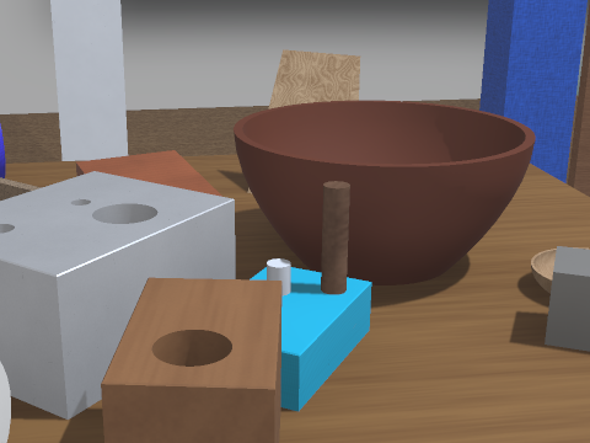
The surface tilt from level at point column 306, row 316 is 0 deg.
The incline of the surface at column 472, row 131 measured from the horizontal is 78 deg.
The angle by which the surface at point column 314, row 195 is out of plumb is 15 deg.
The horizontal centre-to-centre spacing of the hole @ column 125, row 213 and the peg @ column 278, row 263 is 2.6 inches.
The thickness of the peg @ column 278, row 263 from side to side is 0.4 inches.
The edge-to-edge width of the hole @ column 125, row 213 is 1.1 inches.
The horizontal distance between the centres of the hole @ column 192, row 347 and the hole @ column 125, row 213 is 4.8 inches.
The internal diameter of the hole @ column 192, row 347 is 0.9 inches.
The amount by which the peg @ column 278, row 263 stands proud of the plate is 0.5 inches.
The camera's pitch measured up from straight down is 71 deg.
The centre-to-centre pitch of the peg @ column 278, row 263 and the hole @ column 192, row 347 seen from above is 4.5 inches.
